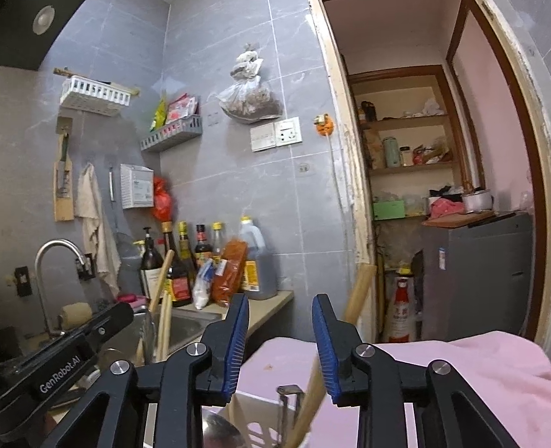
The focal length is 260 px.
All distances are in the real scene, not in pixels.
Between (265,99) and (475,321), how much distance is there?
4.076 feet

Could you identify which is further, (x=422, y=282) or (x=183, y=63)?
(x=422, y=282)

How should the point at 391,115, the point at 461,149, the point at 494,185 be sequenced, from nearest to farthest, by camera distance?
the point at 494,185, the point at 461,149, the point at 391,115

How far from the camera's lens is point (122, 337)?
1.992ft

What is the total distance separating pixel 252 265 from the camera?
2.411 feet

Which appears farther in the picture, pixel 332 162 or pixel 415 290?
pixel 415 290

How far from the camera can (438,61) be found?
4.792 feet

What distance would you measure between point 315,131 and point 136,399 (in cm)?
77.9

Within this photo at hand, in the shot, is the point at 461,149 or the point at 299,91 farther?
the point at 461,149

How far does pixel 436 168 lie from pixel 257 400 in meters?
2.086

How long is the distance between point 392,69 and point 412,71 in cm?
17.0

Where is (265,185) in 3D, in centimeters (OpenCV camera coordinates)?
(-3.1, -12.2, 81.4)

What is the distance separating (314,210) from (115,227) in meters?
0.674

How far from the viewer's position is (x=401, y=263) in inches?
71.25

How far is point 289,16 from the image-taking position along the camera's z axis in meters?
0.739

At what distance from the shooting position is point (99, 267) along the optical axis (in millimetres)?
655

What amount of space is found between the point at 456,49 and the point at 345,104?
4.546 ft

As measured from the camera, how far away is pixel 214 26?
2.852ft

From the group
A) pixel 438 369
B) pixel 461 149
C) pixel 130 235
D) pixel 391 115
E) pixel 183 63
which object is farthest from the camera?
pixel 391 115

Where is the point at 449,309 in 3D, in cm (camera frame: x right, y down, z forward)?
(76.1, 36.4, 89.1)

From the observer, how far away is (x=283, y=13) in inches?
29.42

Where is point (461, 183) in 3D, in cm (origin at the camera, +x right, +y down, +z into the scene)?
(137.9, -31.8, 153.5)

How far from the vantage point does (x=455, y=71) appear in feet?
4.288
